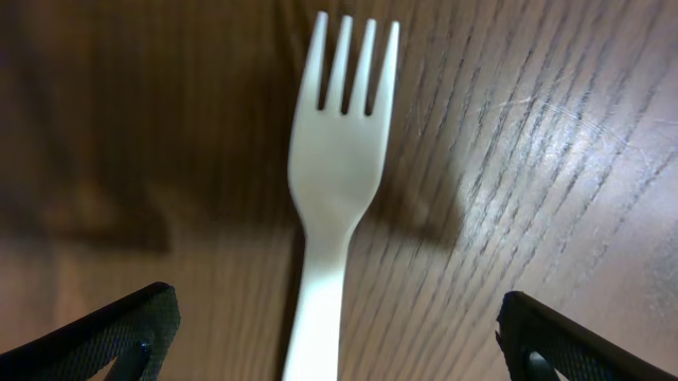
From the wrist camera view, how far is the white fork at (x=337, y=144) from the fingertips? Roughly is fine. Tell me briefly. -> The gap from the gripper tips to the white fork at (x=337, y=144) is around 5 cm.
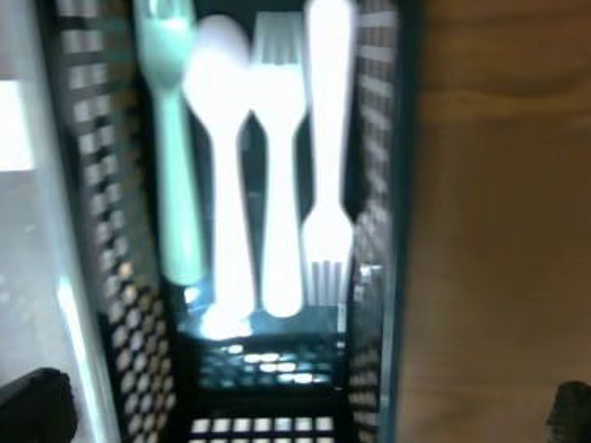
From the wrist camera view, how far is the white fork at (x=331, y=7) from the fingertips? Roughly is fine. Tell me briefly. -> The gap from the gripper tips to the white fork at (x=331, y=7) is around 19 cm.
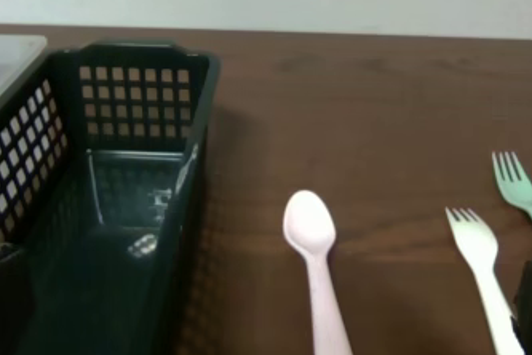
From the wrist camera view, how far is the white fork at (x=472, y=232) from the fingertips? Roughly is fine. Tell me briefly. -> The gap from the gripper tips to the white fork at (x=472, y=232) is around 28 cm.
